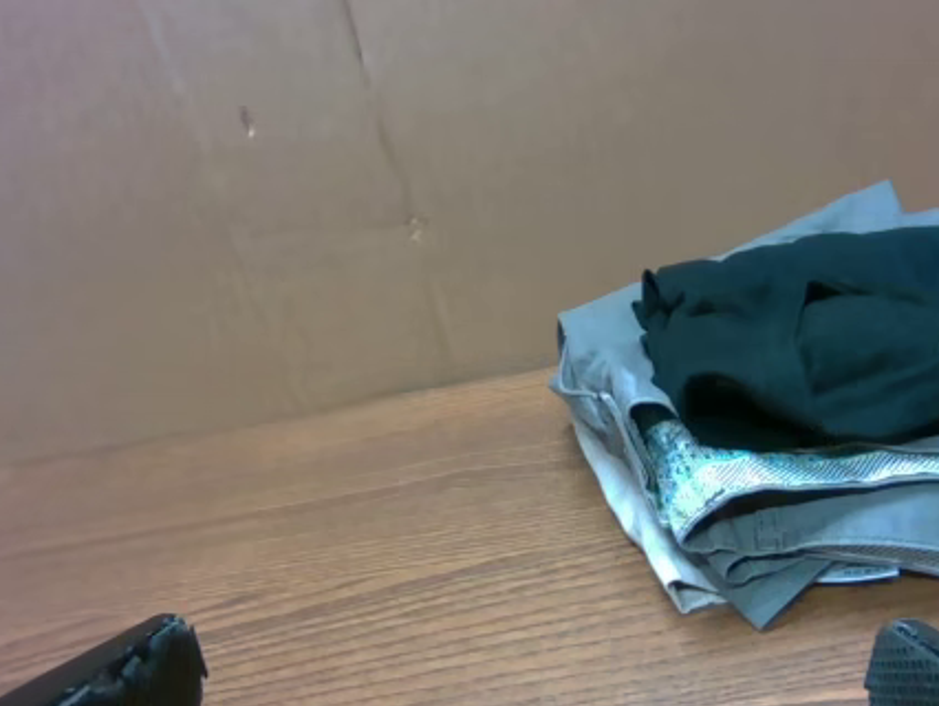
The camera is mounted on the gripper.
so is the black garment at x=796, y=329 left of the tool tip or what no
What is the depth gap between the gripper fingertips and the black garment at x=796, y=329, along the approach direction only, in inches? 10.0in in the pointing direction.
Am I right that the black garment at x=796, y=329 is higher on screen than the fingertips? Yes.
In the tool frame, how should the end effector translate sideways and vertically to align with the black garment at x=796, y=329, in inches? Go 4.9in to the right and 1.7in down.
